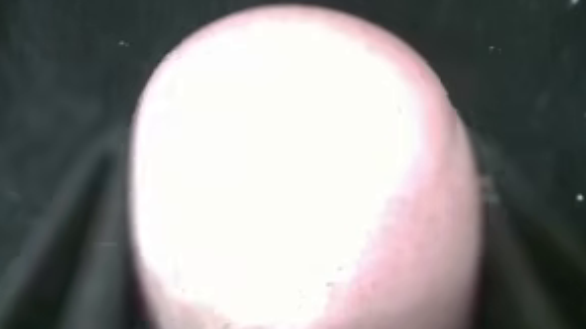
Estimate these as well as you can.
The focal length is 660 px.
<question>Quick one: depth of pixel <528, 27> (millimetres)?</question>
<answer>around 122 mm</answer>
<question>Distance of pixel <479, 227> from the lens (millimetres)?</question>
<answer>around 108 mm</answer>
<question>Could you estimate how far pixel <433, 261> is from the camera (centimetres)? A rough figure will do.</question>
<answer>around 10 cm</answer>
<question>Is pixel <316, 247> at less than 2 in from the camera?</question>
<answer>no</answer>
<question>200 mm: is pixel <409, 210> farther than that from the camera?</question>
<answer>no</answer>
